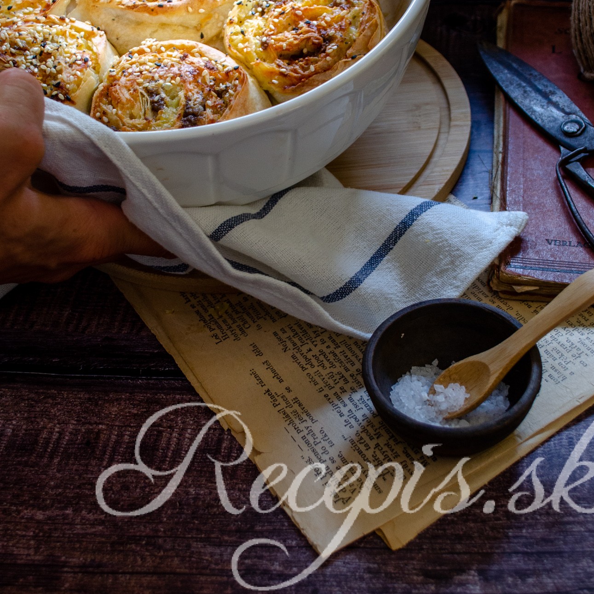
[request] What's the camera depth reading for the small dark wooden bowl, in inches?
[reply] Somewhere near 21.5 inches.
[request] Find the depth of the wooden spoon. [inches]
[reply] It's about 20.3 inches away.
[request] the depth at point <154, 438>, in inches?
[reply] Approximately 21.1 inches.
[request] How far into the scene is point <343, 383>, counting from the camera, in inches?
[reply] Estimated at 21.7 inches.
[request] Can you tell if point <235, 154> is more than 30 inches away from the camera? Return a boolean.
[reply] false
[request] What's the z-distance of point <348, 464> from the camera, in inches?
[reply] 20.5 inches or so.
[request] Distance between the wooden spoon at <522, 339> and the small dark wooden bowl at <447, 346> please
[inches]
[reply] Roughly 1.6 inches in a straight line.
